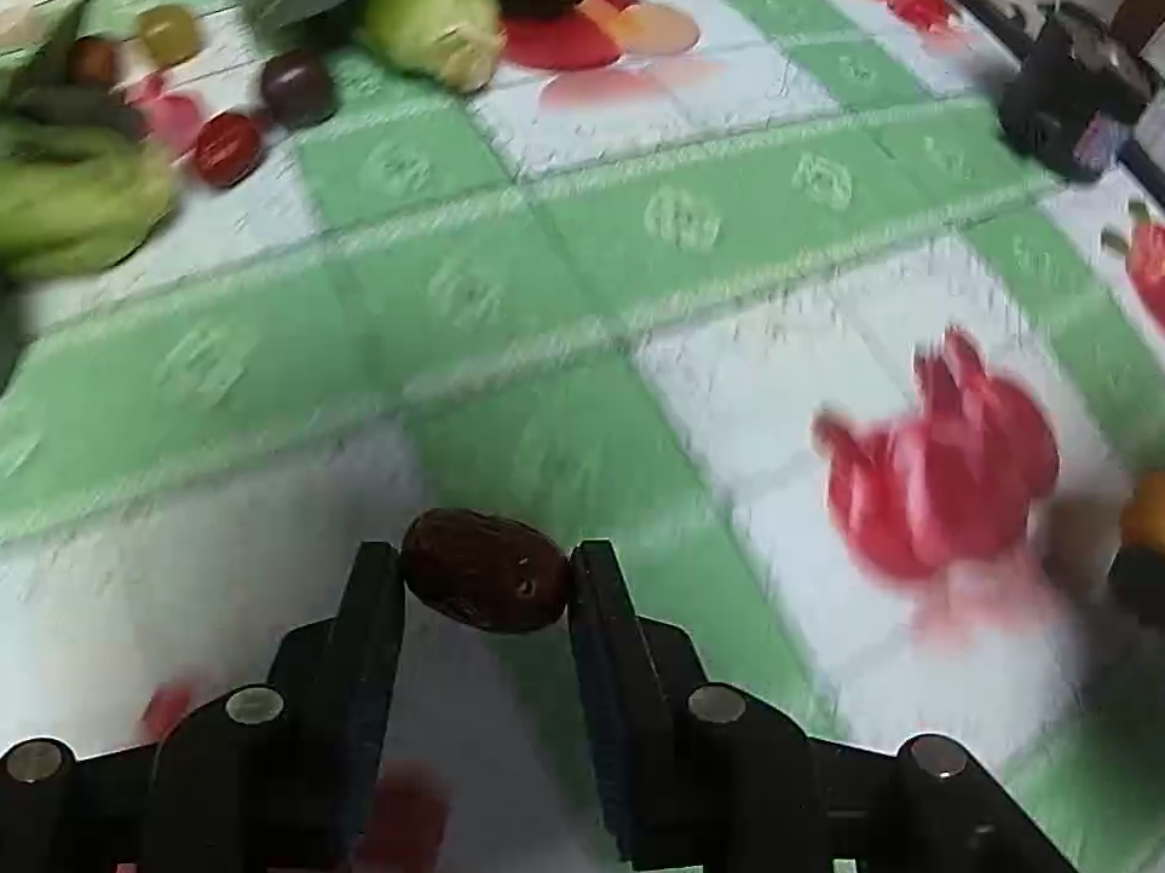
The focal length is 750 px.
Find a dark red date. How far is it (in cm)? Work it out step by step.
Location: (483, 589)
Endpoints: (469, 627), (502, 517)
Apparent size = √((502 - 469)² + (627 - 517)²) = 115 px
Real size ≈ 1.9 cm
Depth = focal length · real size / apparent size = 750 · 1.9 / 115 = 12.4 cm
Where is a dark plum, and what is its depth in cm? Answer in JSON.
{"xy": [299, 88], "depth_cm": 21.1}
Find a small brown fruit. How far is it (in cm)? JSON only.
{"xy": [96, 58], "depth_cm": 22.3}
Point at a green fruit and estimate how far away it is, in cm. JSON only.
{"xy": [172, 33], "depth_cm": 23.2}
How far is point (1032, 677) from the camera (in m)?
0.136
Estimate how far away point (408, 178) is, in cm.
21.0
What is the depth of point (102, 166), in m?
0.176
